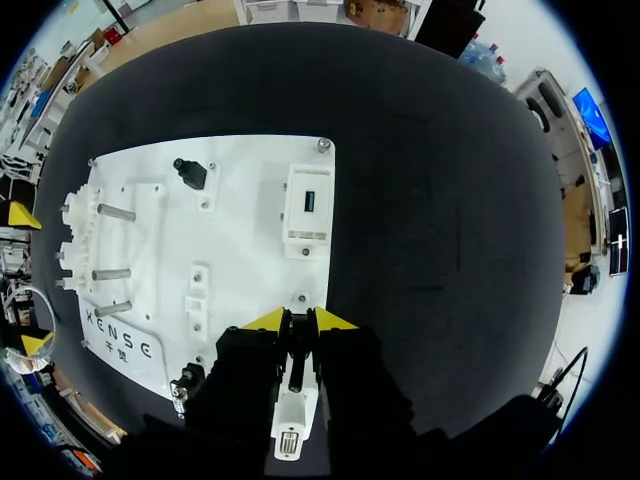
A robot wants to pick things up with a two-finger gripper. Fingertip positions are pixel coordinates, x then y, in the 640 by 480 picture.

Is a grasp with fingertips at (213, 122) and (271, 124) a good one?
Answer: No

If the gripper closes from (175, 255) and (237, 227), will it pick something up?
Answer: No

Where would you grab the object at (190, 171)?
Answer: [[174, 179], [229, 179]]

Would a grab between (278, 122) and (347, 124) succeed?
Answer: No

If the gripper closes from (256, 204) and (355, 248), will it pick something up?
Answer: Yes

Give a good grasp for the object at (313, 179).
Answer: [[271, 205], [347, 210]]

